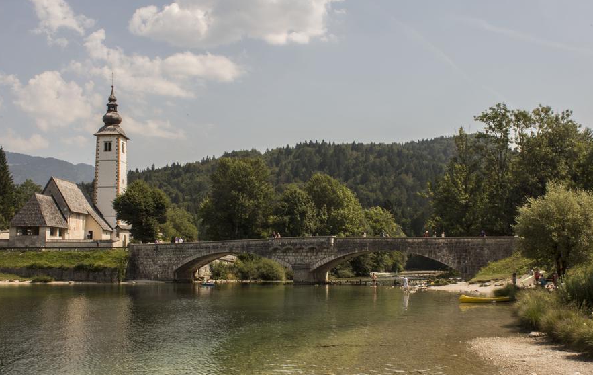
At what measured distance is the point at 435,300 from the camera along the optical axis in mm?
39812

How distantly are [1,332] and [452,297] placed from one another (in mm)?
30927

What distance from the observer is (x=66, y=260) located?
69.6m

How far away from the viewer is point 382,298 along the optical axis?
1751 inches

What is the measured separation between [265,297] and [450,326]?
2335 cm

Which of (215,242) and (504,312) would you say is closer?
(504,312)

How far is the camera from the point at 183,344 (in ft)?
75.9

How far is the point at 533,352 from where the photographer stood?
1857 centimetres

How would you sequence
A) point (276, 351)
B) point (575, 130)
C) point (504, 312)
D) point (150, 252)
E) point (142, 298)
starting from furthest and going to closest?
point (150, 252) > point (575, 130) > point (142, 298) > point (504, 312) > point (276, 351)

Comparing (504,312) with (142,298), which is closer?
(504,312)

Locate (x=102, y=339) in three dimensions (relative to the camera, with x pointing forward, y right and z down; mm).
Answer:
(24432, -8642, 6798)

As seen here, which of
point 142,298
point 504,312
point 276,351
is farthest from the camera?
point 142,298

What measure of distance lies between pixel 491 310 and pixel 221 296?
25.4m

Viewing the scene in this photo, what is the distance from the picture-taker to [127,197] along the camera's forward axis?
79.0m

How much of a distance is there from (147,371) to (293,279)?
170ft

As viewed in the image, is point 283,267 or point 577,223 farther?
point 283,267

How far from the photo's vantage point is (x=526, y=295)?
1141 inches

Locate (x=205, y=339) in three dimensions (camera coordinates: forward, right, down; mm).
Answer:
(24412, -4066, 6816)

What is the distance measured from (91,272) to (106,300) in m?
26.1

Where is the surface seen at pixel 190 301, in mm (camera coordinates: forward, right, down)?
(43582, -8459, 9116)

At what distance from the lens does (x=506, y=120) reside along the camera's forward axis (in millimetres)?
62996

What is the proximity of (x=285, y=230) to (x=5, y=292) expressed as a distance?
3883 cm

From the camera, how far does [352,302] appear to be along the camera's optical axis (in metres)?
40.6
